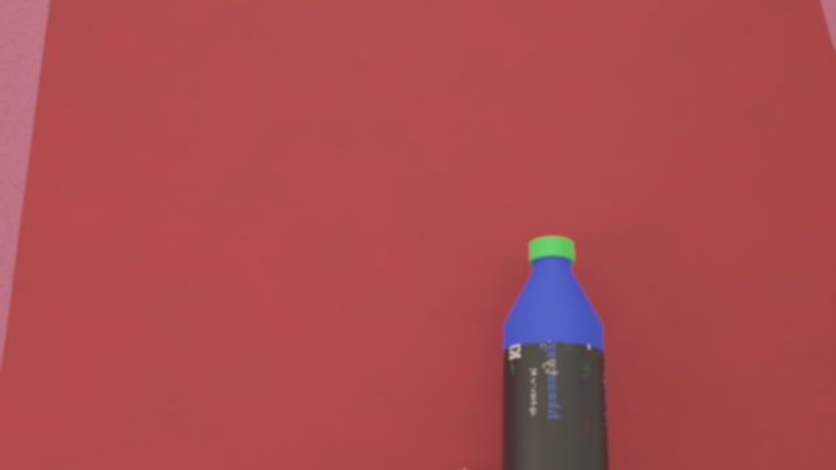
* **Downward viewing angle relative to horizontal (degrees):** 68°
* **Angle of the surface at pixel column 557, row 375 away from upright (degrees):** 80°
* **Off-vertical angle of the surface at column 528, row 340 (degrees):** 48°
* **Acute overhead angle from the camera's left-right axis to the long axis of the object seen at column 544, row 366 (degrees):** 87°
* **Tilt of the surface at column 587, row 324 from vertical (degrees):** 61°
